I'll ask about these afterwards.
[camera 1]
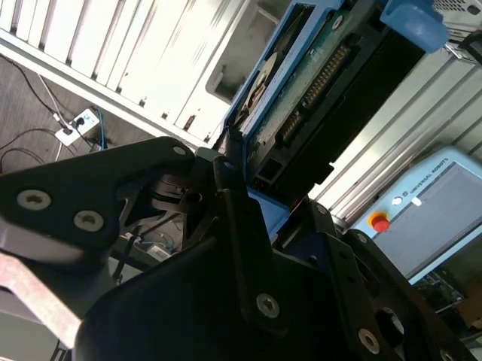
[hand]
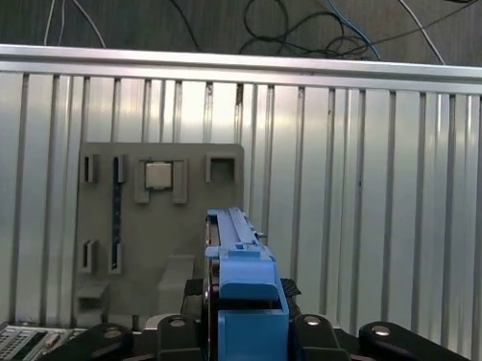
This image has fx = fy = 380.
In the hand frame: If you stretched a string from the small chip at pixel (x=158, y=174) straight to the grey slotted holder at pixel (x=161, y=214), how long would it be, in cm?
~5.2 cm
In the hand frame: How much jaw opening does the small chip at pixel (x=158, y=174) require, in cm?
Looks like 3.2 cm.
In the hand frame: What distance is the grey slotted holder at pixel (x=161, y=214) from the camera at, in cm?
That's 48.1 cm.
